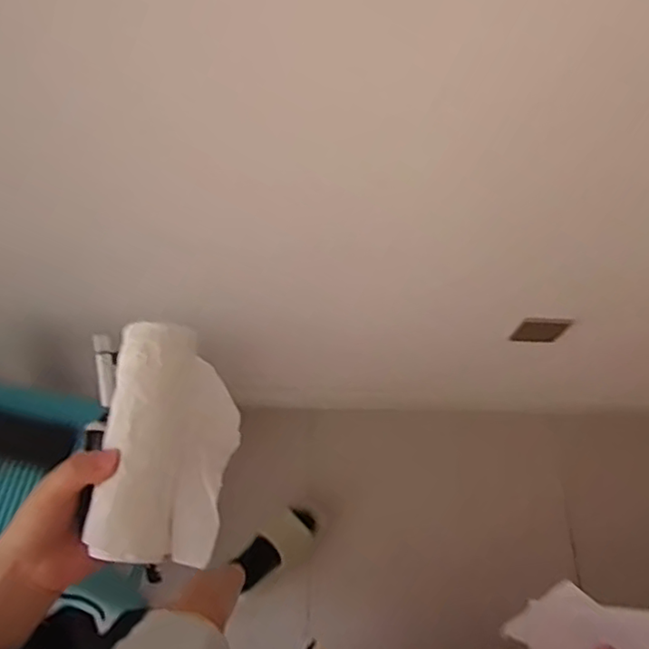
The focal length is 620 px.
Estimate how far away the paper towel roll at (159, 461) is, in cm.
36.7
